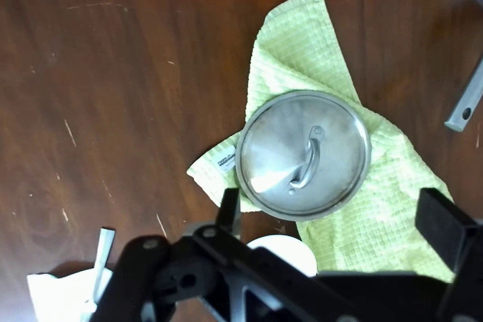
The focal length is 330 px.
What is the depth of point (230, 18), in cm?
40.3
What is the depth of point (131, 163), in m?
0.446
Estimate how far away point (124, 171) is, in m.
0.448
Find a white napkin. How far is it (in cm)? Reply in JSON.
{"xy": [60, 294], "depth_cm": 49.4}
